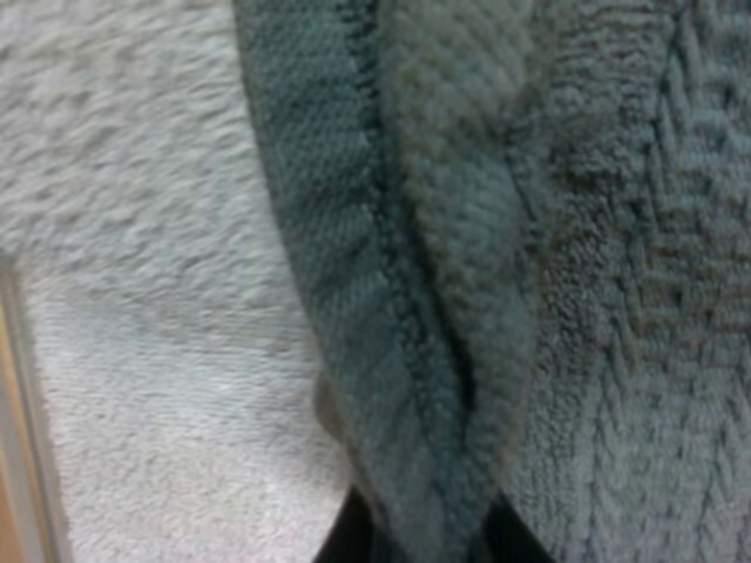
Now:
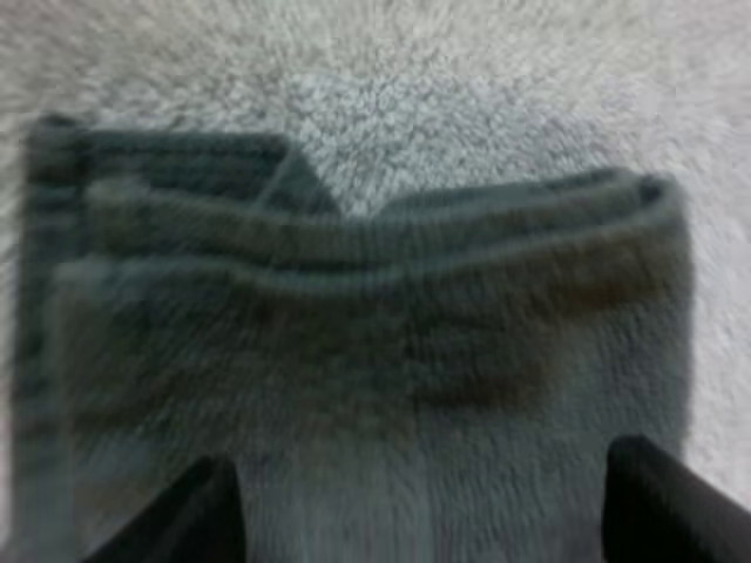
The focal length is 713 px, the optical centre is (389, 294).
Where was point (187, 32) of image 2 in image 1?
out of view
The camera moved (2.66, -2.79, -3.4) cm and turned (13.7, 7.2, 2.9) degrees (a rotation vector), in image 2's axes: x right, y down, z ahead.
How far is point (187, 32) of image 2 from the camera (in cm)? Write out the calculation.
Match in image 1: out of view, so can't triangulate
Estimated depth ≈ 13.2 cm
